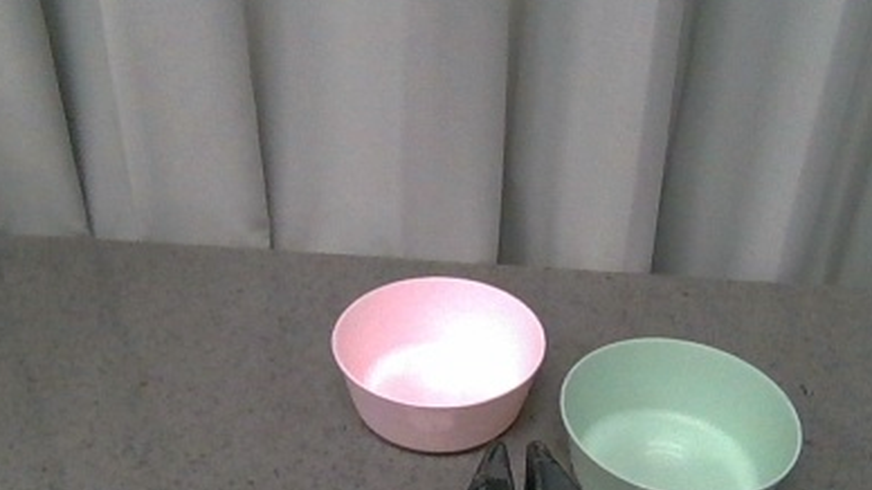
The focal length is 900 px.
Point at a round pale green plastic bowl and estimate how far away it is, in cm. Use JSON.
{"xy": [684, 434], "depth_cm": 49.5}
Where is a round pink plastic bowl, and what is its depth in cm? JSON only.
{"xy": [441, 354], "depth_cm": 55.8}
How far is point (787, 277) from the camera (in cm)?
65.6
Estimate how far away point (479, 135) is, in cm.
61.2
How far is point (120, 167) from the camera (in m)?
0.661
